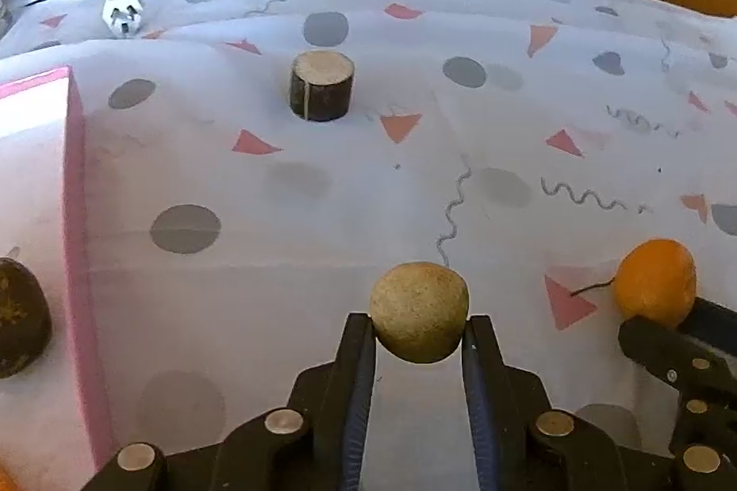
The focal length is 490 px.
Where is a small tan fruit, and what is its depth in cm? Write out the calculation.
Pixel: (417, 307)
Endpoints: (418, 262), (418, 362)
Apparent size = 362 - 262 = 100 px
Physical size ≈ 2.5 cm
Distance from the camera = focal length * physical size / apparent size = 490 * 2.5 / 100 = 12.2 cm
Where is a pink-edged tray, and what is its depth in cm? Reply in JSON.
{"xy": [12, 157], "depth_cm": 19.4}
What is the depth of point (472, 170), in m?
0.255
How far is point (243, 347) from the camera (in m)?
0.157
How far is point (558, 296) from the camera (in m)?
0.202
